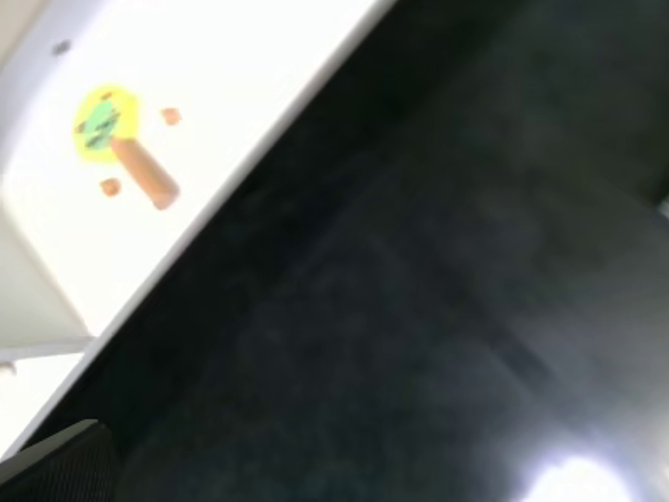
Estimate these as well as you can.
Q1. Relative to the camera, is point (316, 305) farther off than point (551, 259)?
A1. Yes

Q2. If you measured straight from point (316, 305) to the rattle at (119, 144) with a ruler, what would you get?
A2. Somewhere around 16.4 centimetres.

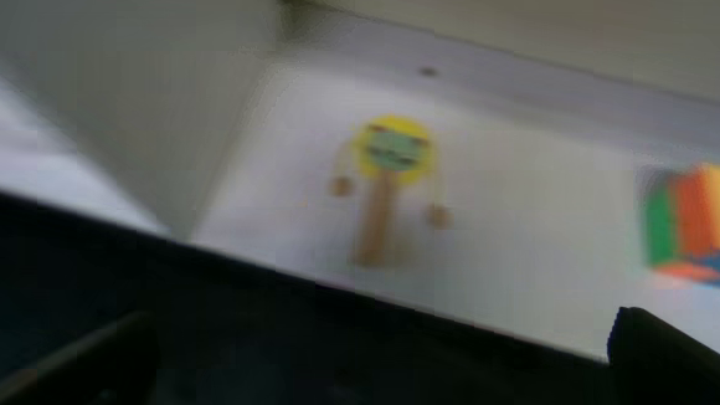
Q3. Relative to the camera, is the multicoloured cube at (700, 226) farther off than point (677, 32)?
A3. No

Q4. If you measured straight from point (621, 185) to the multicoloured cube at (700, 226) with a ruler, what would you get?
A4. Somewhere around 5.9 centimetres.

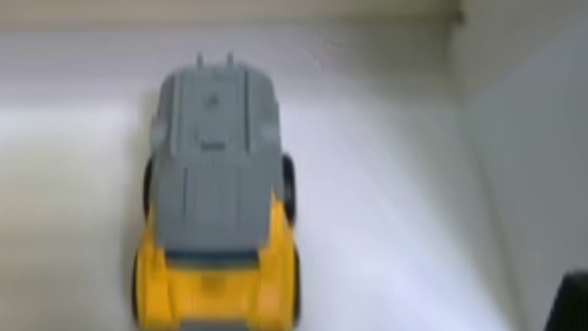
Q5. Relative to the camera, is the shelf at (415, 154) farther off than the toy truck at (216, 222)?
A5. Yes

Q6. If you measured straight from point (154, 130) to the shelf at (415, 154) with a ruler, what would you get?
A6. Somewhere around 13.2 centimetres.

